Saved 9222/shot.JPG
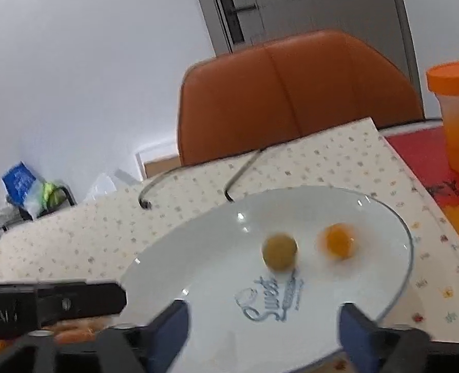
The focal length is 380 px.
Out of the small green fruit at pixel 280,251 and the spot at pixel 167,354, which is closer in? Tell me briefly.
Looks like the spot at pixel 167,354.

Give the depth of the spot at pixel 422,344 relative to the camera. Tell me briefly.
Close to 77 millimeters.

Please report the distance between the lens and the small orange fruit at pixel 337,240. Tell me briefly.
Somewhere near 266 millimeters.

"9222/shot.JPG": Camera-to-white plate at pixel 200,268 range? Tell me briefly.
310 millimeters or so.

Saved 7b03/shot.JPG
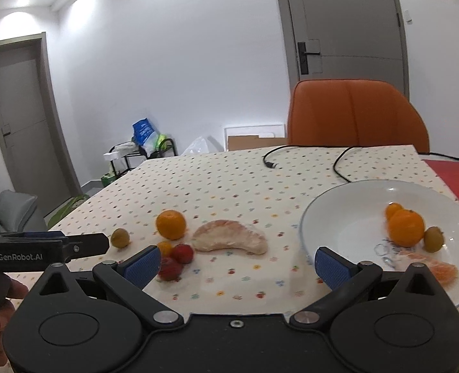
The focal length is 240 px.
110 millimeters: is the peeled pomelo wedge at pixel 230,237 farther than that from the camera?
Yes.

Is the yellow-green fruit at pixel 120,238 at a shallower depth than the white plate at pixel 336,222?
No.

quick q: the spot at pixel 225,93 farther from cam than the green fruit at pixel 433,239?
Yes.

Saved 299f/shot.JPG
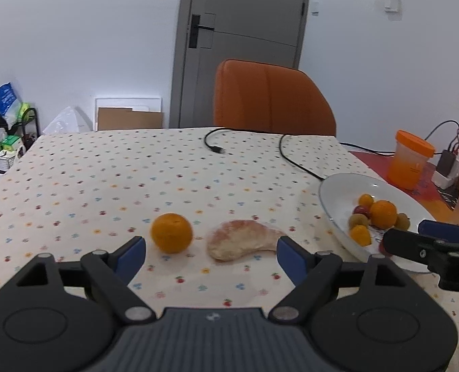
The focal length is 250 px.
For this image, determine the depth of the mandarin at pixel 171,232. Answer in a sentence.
I'd estimate 218 millimeters.

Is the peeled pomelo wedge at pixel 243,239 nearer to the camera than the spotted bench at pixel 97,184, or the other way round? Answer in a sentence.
It looks like the peeled pomelo wedge is nearer.

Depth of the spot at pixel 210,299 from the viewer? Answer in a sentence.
It's roughly 195 millimeters from the lens.

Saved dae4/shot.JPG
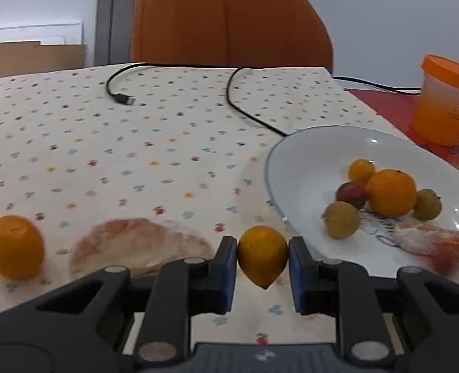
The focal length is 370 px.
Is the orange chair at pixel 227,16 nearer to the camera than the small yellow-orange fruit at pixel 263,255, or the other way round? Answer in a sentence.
The small yellow-orange fruit sits closer.

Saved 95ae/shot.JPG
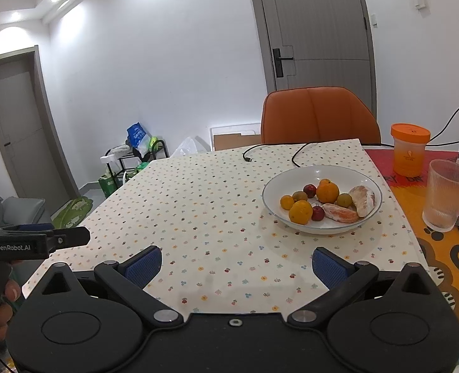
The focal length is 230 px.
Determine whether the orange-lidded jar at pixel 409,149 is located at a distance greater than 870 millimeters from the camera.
No.

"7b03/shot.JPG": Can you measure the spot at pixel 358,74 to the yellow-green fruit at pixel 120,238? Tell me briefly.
About 1684 millimeters, straight-line.

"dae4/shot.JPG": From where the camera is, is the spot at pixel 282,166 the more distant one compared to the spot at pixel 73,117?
No.

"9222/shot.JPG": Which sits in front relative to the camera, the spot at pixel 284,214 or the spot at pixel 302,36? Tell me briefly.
Going with the spot at pixel 284,214.

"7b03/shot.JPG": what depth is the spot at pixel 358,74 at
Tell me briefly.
About 1342 millimeters.

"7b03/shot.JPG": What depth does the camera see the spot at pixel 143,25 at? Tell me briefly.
About 1609 millimeters.

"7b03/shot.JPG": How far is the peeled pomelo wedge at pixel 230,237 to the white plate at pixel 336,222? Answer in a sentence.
It comes to 121 millimeters.

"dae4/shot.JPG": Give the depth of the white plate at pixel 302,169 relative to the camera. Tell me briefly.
Looks like 292 millimeters.

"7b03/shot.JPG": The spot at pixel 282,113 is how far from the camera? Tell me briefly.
Looks like 1662 millimeters.

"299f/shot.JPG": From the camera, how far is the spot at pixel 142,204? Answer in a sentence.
It's about 289 millimeters away.

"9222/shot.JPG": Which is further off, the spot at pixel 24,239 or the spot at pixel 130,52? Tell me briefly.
the spot at pixel 130,52

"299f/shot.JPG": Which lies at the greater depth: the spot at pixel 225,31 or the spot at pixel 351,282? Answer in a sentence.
It's the spot at pixel 225,31.

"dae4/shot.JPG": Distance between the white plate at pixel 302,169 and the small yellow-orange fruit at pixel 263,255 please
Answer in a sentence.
My estimate is 168 millimeters.

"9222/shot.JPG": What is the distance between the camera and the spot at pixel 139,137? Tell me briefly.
Depth: 1872 millimeters.

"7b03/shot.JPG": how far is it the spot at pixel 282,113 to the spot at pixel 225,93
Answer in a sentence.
My estimate is 451 millimeters.

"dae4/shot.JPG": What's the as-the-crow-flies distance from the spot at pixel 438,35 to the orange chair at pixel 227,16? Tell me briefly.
Close to 645 millimeters.

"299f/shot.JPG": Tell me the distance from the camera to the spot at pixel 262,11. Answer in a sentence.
It's about 1403 millimeters away.

